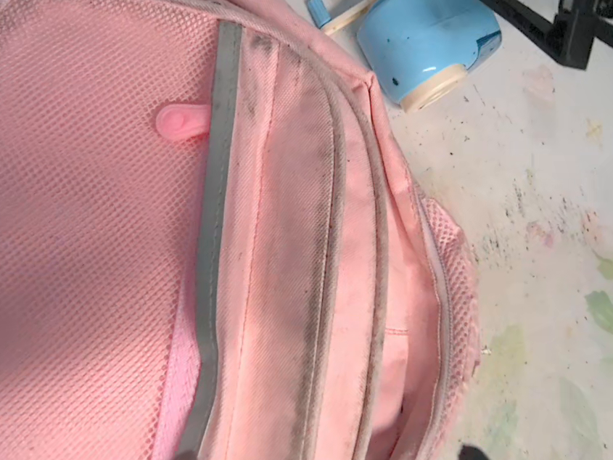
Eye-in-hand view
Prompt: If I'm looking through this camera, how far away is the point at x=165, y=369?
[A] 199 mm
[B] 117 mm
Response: A

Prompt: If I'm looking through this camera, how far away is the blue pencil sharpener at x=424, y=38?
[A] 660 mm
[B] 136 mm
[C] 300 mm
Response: C

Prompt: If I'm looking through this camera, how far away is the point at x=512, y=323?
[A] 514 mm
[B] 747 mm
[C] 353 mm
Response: C

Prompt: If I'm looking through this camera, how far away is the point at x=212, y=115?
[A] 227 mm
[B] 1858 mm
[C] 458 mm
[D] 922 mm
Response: A

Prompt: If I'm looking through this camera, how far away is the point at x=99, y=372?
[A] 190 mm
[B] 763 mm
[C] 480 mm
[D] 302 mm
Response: A

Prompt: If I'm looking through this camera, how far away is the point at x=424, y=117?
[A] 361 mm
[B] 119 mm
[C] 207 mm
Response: A

